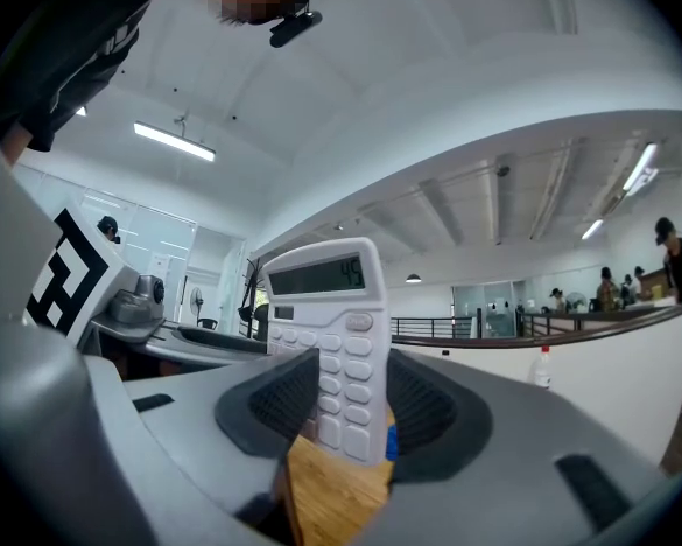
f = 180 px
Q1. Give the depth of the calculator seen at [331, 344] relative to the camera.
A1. Estimated at 11.4cm.

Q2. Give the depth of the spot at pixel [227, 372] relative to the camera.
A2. Estimated at 7.1cm.

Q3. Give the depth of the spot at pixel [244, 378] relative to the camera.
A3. Estimated at 6.9cm.

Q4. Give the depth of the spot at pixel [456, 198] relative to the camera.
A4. Estimated at 309.8cm.

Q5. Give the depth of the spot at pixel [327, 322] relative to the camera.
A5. Estimated at 11.8cm.

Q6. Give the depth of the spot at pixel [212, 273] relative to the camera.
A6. Estimated at 440.6cm.

